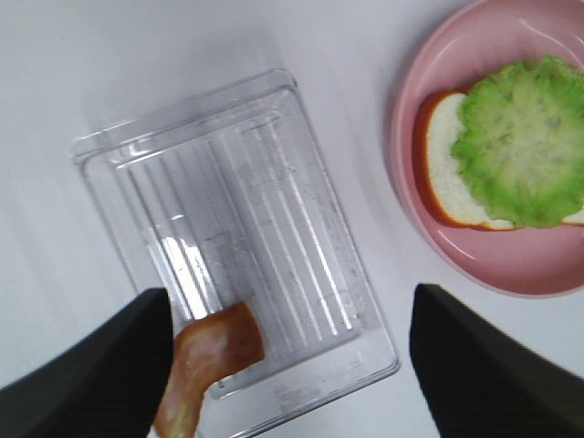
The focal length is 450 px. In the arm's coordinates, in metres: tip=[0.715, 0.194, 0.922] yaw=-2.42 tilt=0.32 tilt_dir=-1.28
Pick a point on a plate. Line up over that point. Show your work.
Plate: at (494, 34)
Where the gripper would land: (245, 225)
Gap right in the picture ≈ 0.173 m
Gap up in the picture ≈ 0.137 m
Picture right, in the arm's axes = (cos(yaw), sin(yaw)) = (cos(-2.42), sin(-2.42)) = (-0.751, -0.661)
Picture up, in the arm's axes = (-sin(yaw), cos(yaw)) = (0.661, -0.751)
Move = gap right · picture right + gap up · picture up = 0.173 · (-0.751, -0.661) + 0.137 · (0.661, -0.751) = (-0.039, -0.217) m
New position = tip + move = (0.715, 0.194) + (-0.039, -0.217) = (0.676, -0.023) m
Distance to move = √((-0.039)² + (-0.217)²) = 0.220 m
Lined up before moving (within 0.02 m)? 0.220 ≥ 0.02, so no
